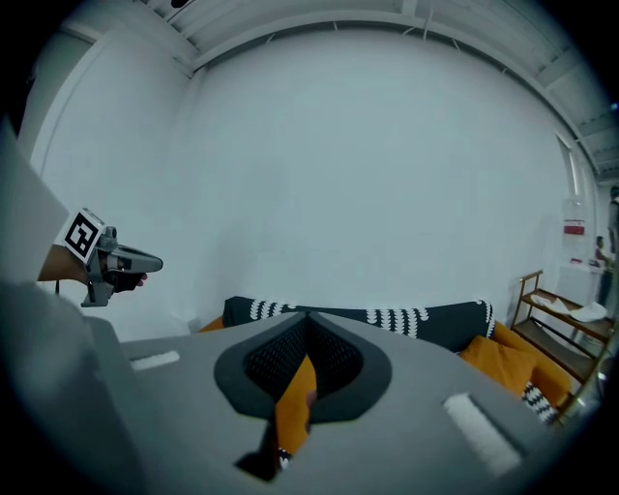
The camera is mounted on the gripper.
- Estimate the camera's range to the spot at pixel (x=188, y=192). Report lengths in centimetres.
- Approximately 84.2 cm
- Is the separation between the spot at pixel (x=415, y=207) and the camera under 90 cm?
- Yes
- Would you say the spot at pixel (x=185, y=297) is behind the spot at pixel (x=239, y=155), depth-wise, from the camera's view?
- Yes
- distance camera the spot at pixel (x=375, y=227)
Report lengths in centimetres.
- Approximately 61.7 cm
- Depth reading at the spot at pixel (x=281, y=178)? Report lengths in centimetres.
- Approximately 69.0 cm
